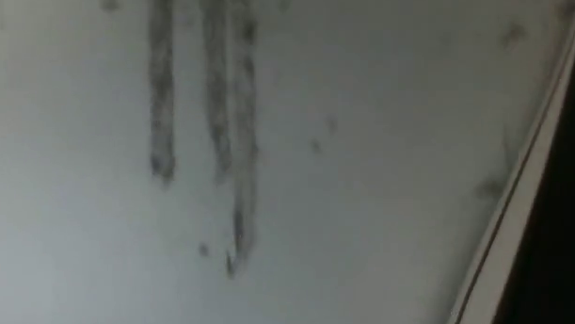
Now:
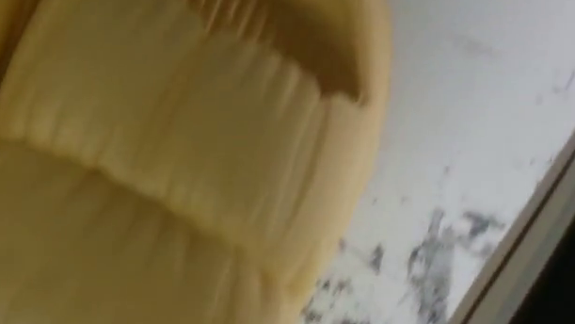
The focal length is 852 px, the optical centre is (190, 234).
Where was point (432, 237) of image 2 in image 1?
out of view
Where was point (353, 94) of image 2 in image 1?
out of view
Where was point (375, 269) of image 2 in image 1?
out of view
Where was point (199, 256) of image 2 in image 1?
out of view
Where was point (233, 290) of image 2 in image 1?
out of view
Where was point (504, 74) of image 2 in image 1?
out of view
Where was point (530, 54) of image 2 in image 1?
out of view
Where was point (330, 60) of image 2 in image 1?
out of view
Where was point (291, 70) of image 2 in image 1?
out of view
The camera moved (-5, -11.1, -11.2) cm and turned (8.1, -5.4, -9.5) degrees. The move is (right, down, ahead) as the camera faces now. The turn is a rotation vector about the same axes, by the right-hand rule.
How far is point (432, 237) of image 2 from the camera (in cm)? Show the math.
In image 1: out of view, so can't triangulate
Depth ≈ 25.1 cm
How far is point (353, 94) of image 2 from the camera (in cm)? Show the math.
In image 1: out of view, so can't triangulate
Depth ≈ 22.2 cm
